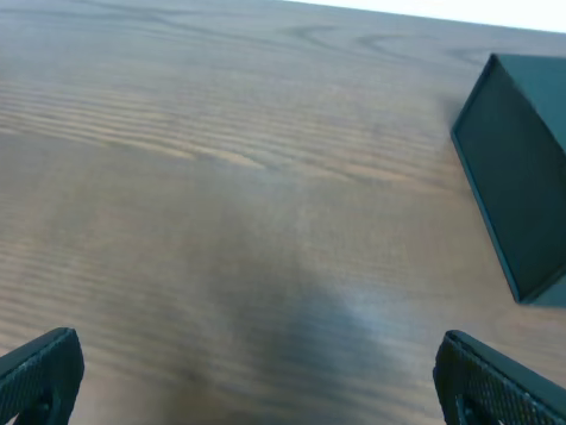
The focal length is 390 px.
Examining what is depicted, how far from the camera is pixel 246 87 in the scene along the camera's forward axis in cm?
39.7

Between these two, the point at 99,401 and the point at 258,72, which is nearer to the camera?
the point at 99,401

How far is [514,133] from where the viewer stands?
28.3cm

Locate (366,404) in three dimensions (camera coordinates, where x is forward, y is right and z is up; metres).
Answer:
(0.214, 0.046, -0.105)

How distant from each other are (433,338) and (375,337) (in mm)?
37

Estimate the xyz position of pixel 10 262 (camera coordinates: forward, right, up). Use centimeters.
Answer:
(24.4, -18.3, -3.3)

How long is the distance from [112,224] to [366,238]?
0.609ft

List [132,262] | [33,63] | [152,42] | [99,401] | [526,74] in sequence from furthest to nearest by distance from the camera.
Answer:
1. [152,42]
2. [33,63]
3. [526,74]
4. [132,262]
5. [99,401]

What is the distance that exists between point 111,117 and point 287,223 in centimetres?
19.7

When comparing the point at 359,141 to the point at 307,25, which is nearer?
the point at 359,141

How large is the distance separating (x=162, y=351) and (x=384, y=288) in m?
0.147

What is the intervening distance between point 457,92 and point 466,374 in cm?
40.6

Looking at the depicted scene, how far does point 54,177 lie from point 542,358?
36.2cm

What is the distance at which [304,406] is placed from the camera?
21.0cm

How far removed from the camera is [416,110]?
39.8cm

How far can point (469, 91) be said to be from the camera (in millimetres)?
430

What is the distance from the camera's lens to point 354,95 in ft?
1.326

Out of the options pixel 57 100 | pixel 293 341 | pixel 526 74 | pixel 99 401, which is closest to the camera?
pixel 99 401

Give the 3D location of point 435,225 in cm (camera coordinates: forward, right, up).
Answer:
(30.1, 11.5, -1.0)

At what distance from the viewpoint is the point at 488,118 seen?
317 millimetres

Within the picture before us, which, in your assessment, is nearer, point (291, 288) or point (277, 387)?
point (277, 387)

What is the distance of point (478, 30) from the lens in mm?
535

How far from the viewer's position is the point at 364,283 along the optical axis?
0.861 feet
